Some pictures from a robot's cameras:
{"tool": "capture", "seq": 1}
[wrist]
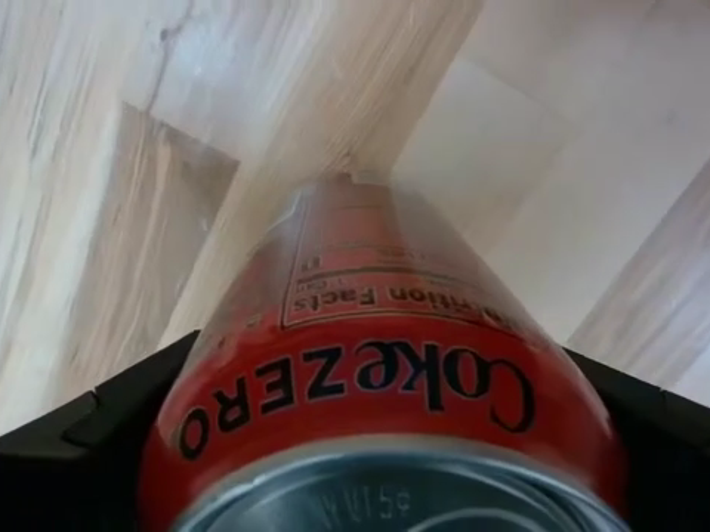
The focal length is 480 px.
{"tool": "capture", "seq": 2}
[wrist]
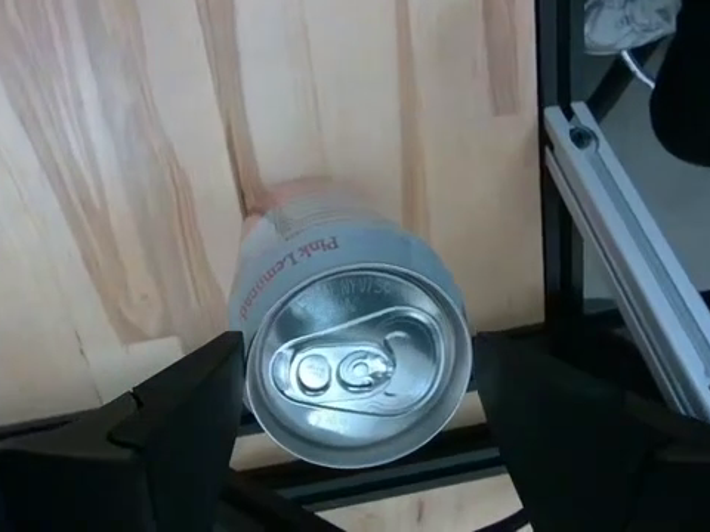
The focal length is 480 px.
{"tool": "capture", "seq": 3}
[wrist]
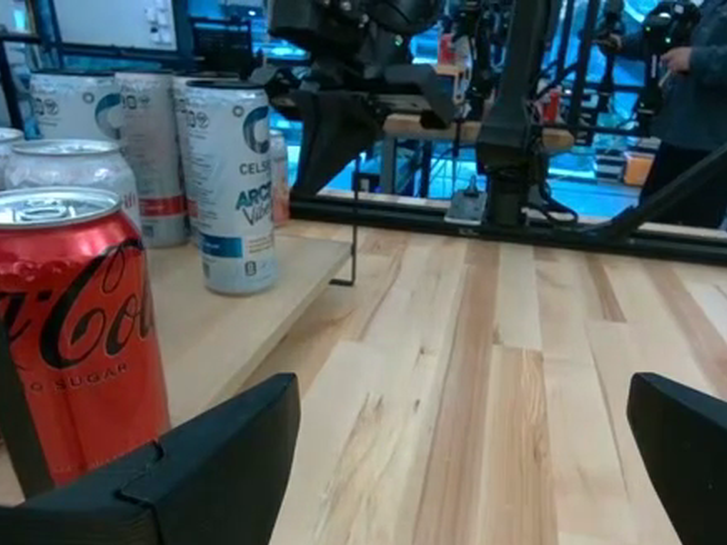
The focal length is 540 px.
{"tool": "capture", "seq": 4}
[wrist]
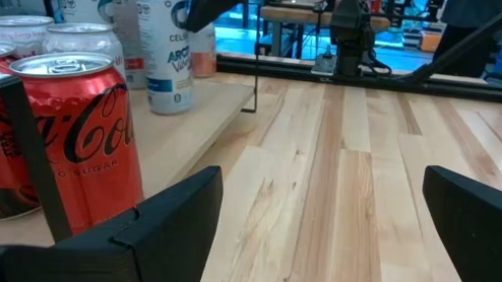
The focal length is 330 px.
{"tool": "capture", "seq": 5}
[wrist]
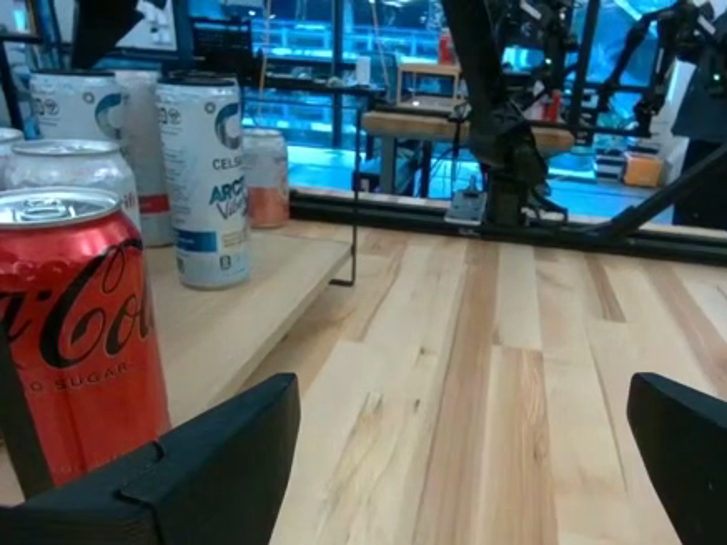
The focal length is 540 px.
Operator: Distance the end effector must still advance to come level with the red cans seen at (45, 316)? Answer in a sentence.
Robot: Depth-wise, along the approach, the red cans seen at (45, 316) lie in front of the fingers by 81 mm.
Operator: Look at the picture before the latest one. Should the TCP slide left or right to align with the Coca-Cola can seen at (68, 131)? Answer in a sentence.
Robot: Relative to the gripper, the Coca-Cola can seen at (68, 131) is on the left.
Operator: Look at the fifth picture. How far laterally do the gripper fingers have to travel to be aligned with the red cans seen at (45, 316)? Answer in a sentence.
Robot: The lateral shift required before the jaws line up with the red cans seen at (45, 316) is 143 mm to the left.
